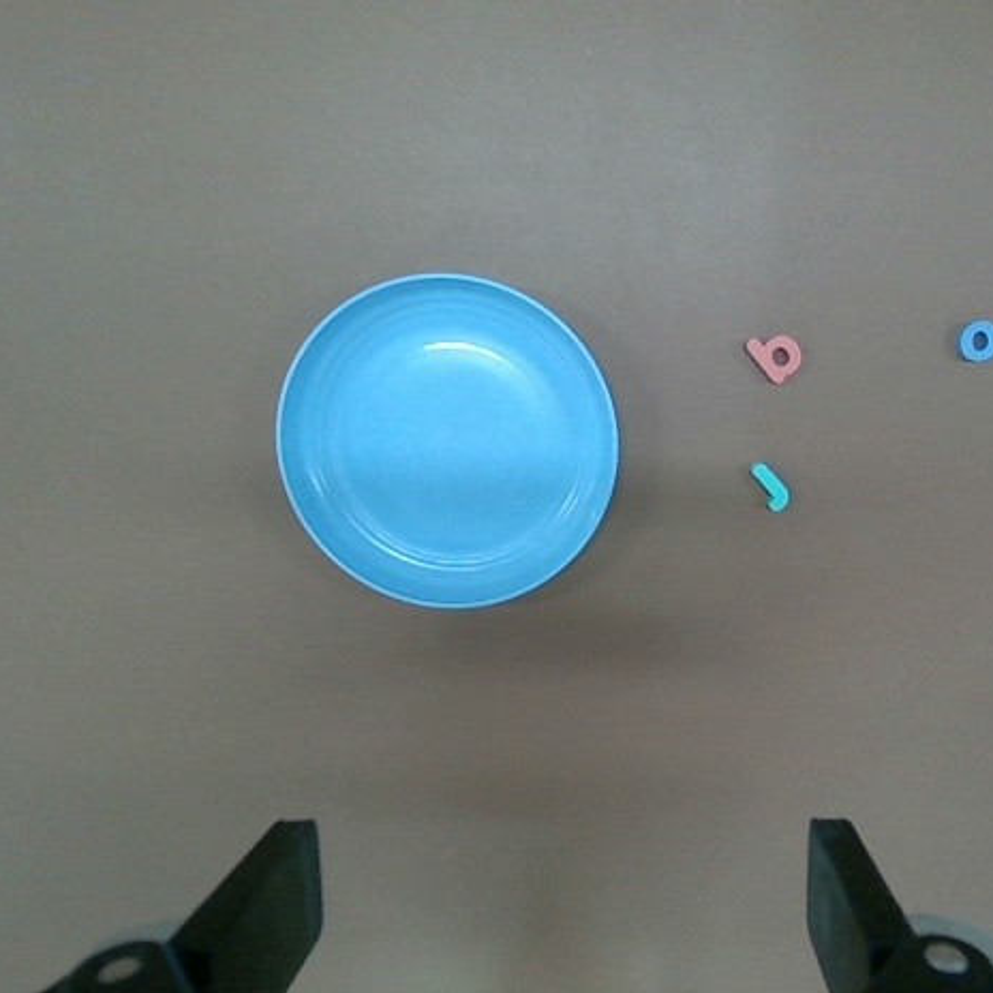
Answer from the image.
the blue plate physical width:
7.8 inches
